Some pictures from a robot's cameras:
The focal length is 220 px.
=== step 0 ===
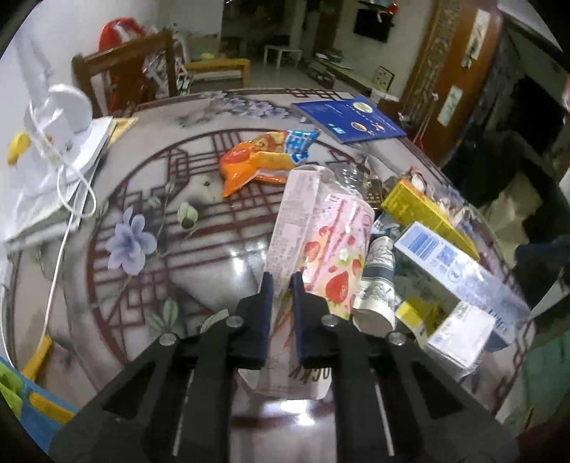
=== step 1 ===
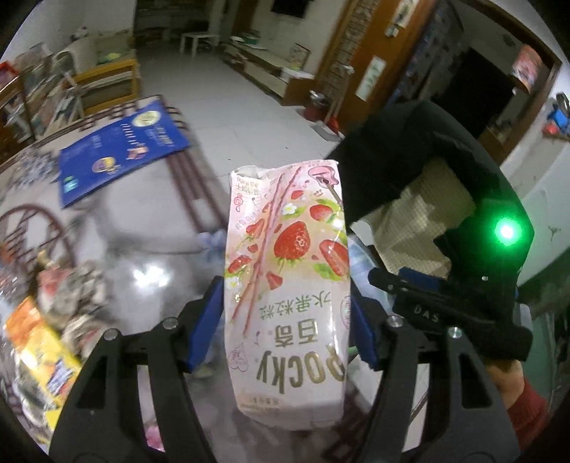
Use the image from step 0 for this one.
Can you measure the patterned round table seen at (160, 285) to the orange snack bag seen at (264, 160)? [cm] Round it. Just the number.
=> 19
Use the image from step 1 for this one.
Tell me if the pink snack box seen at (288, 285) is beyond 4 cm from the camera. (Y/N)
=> Y.
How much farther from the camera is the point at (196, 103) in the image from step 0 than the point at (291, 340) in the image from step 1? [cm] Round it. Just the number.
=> 35
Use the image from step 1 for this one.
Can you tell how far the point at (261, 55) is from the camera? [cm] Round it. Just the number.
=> 227
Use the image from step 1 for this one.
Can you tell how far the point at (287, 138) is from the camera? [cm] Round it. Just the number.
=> 183
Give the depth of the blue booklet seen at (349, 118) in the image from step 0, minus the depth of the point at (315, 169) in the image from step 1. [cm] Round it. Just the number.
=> 33
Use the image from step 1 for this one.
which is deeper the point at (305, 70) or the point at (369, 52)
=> point at (305, 70)
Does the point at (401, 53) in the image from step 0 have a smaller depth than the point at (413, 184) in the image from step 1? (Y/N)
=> N.
